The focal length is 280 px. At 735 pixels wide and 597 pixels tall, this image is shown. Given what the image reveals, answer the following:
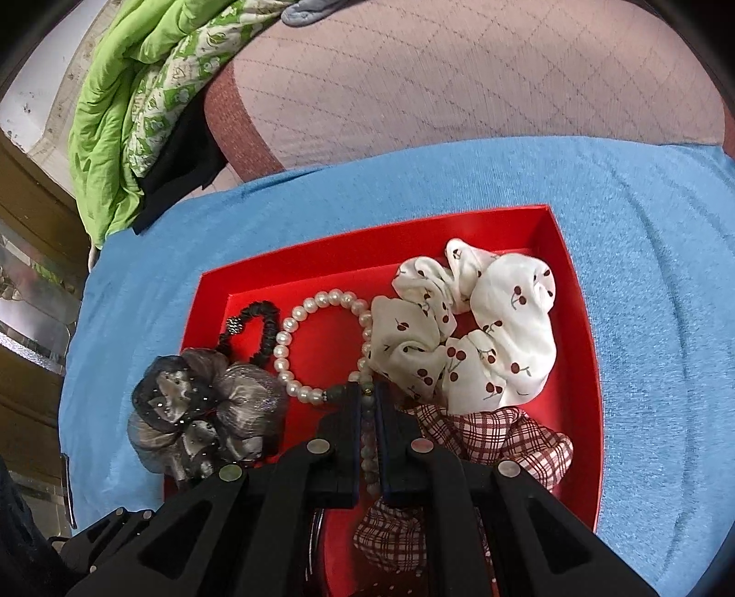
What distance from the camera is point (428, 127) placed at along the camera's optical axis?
22.7 centimetres

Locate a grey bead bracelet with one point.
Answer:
(367,442)

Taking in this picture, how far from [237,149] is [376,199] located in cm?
20.8

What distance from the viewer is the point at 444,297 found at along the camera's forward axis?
0.117m

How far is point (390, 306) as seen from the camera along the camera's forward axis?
0.414 ft

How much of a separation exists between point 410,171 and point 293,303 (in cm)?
14.9

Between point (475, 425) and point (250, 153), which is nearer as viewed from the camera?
point (475, 425)

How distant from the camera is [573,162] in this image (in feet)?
0.514

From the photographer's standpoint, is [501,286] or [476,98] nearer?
[501,286]

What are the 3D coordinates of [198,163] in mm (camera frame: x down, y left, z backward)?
(-244, 260, -343)

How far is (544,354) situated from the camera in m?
0.086

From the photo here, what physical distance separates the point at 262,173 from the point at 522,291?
326 millimetres

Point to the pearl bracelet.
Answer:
[318, 349]

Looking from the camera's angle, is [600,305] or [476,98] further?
[476,98]

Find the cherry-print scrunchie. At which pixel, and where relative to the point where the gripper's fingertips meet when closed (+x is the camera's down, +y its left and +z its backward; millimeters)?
[483,330], offset (-32, -44, 31)

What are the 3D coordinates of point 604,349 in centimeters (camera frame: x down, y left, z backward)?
(1.7, -12.4, -10.5)

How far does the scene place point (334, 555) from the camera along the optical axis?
0.110 meters

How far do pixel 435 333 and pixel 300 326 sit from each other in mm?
94

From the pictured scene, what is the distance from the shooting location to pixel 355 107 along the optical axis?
0.219m

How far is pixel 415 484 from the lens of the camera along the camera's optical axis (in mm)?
66
